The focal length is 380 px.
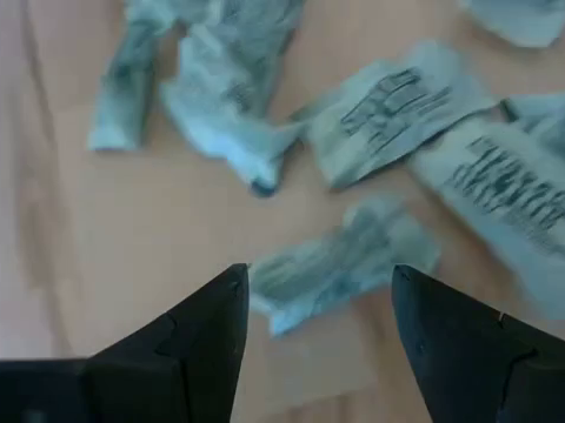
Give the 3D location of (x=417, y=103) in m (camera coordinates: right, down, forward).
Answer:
(0.043, -0.034, 0.121)

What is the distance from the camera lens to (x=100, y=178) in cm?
14.4

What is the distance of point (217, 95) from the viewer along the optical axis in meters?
0.132

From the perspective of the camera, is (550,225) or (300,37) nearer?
(550,225)

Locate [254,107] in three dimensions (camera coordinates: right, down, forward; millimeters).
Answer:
(-10, -36, 132)

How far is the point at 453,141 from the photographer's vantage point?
0.115 meters

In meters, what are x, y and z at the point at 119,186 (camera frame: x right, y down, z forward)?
(-0.060, -0.009, 0.142)

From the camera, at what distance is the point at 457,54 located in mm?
127

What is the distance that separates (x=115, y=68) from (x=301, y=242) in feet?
0.303

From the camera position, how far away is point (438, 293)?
0.276 ft

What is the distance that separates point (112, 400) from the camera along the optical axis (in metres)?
0.039

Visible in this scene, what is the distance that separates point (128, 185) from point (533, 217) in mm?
130

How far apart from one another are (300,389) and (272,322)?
0.073ft

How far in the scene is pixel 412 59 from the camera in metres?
0.129

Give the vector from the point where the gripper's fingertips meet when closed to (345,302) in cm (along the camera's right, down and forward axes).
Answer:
(0.8, 0.8, 1.0)

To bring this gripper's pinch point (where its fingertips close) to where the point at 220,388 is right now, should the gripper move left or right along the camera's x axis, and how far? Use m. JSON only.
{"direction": "left", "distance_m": 0.024}

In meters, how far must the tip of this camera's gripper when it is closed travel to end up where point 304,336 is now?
0.022

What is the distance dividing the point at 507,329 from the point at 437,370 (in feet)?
0.063

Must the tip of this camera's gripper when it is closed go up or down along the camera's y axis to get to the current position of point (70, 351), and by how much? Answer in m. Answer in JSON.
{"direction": "down", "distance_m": 0.029}

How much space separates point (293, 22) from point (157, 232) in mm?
88

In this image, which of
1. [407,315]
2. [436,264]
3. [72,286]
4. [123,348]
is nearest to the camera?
[123,348]

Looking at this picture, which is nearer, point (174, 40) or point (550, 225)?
point (550, 225)

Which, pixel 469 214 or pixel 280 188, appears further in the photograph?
pixel 280 188

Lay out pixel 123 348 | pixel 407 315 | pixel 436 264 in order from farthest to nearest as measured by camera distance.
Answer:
pixel 436 264
pixel 407 315
pixel 123 348

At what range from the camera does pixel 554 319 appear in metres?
0.100

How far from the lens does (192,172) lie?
0.451ft

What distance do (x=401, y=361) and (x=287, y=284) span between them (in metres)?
0.041
